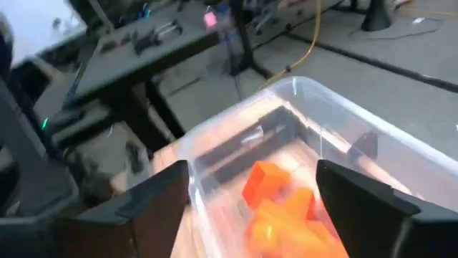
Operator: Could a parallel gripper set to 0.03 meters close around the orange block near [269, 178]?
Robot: No.
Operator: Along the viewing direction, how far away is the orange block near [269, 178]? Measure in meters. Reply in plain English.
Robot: Seen from the camera, the orange block near [269, 178] lies at a depth of 0.344 meters.
